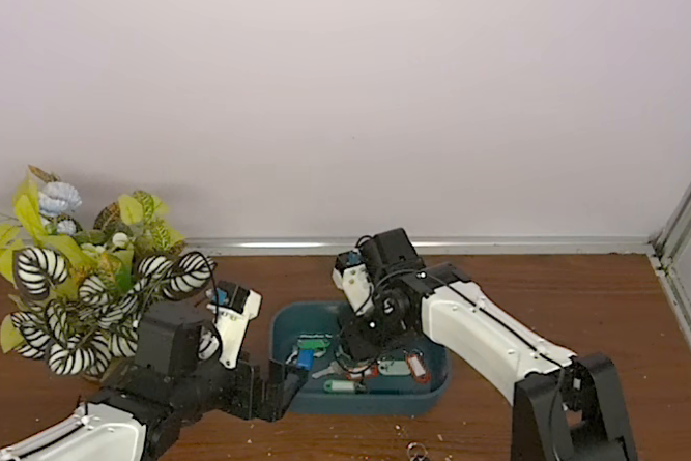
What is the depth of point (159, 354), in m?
0.731
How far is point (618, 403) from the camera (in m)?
0.665
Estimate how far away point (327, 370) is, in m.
1.078
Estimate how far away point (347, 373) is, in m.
1.076
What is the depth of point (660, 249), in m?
1.258
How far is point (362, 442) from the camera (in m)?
1.011
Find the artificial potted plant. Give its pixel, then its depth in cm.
(92, 291), 87.5 cm
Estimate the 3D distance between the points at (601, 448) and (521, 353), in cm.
10.7
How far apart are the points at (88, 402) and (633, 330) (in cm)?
84.5
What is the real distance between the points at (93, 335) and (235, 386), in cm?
18.6
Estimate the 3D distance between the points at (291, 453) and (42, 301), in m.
0.381
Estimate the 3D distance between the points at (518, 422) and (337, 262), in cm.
42.8
